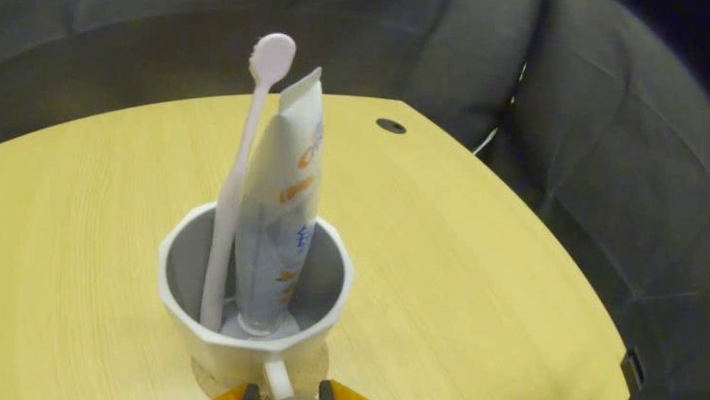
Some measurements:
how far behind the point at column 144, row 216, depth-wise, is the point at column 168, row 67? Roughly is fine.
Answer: 19 cm
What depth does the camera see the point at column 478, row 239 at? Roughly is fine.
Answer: 34 cm
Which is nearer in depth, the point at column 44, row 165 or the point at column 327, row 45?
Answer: The point at column 44, row 165
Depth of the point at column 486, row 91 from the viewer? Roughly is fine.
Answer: 72 cm
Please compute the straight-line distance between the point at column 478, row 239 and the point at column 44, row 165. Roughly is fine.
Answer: 55 cm
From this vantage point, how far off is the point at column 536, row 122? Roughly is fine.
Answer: 64 cm
